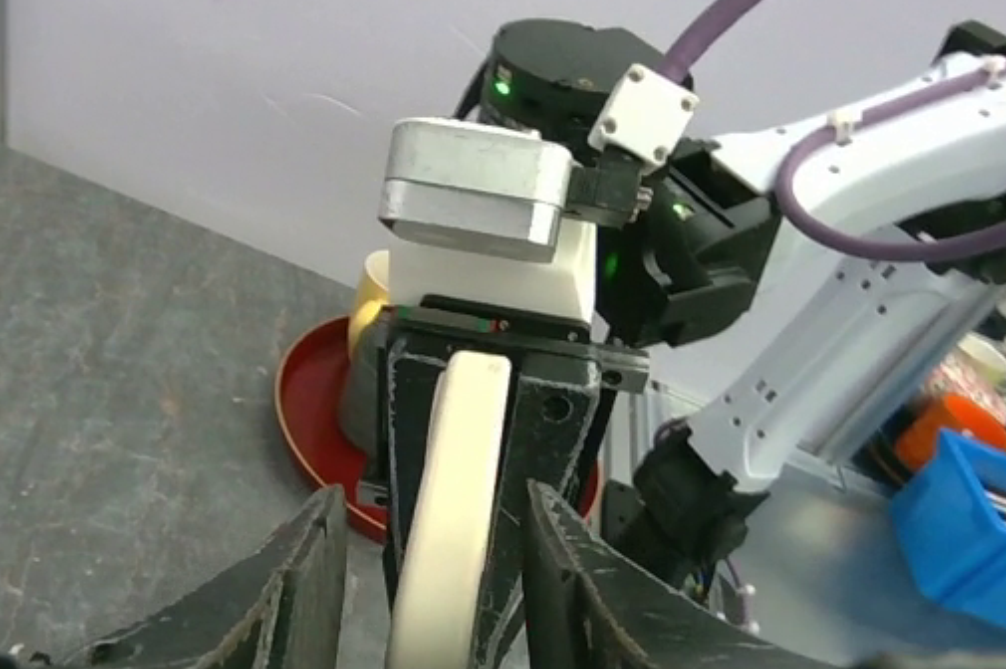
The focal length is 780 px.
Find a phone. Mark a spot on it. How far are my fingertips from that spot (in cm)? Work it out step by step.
Where the fingertips would meet: at (433, 496), depth ≈ 14.9 cm
Phone: at (441, 576), depth ≈ 11.9 cm
Forward = object depth − fingertip depth = 11.9 − 14.9 = -3.0 cm
Right of the fingertips ≈ 0.2 cm
Down from the fingertips ≈ 0.8 cm
Distance = √(forward² + right² + down²) = √((-3.0)² + 0.2² + 0.8²) = 3.1 cm
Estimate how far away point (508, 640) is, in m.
0.244
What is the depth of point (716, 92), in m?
0.718
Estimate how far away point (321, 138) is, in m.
0.802
